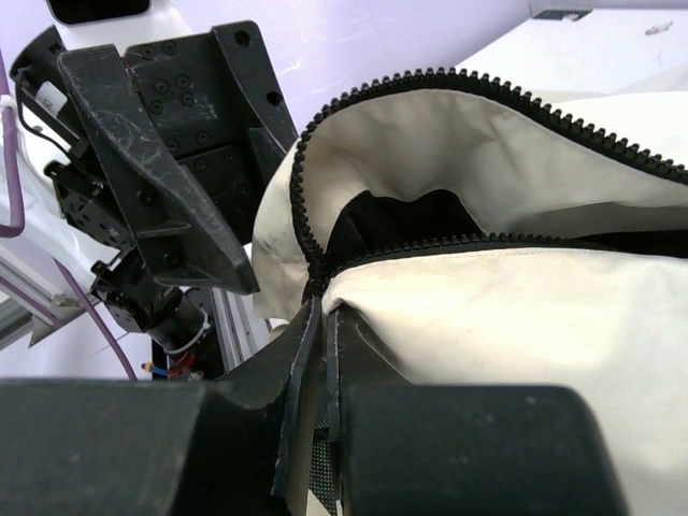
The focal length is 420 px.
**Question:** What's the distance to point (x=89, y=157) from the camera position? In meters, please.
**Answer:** 0.278 m, roughly.

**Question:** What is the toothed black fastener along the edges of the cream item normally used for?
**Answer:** It is a zipper, used for opening and closing fabric items.

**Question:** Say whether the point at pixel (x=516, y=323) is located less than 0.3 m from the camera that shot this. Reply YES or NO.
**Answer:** YES

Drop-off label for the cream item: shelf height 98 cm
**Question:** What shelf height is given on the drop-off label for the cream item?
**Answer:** The label gives a shelf height of 98 cm.

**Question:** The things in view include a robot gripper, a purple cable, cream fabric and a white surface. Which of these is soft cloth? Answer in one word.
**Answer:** Fabric

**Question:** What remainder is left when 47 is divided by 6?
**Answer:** The remainder is 5, because 6 times 7 is 42.

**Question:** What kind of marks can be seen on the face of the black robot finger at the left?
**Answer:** Pale scratches and scuffs

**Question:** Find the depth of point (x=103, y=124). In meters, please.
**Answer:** It's 0.160 m away.

